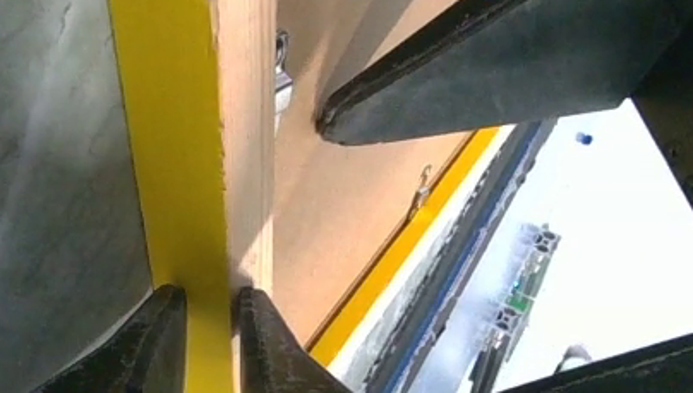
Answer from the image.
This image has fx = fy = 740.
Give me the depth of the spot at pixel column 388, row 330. 38.4 cm
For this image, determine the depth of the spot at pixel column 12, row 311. 11.3 cm
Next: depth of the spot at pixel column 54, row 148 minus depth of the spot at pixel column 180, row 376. -3.1 cm
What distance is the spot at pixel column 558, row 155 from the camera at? 77.2 cm
